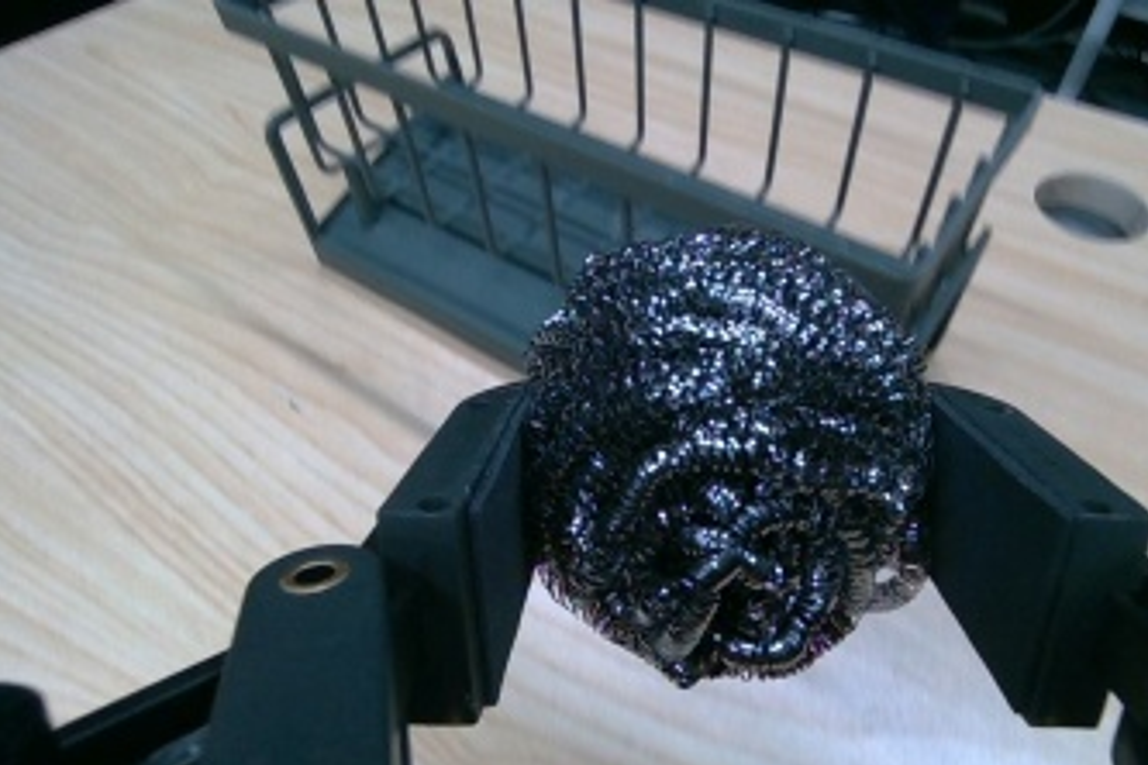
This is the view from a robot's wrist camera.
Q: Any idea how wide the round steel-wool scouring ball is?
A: 4.6 cm
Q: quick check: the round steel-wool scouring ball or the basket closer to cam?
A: the round steel-wool scouring ball
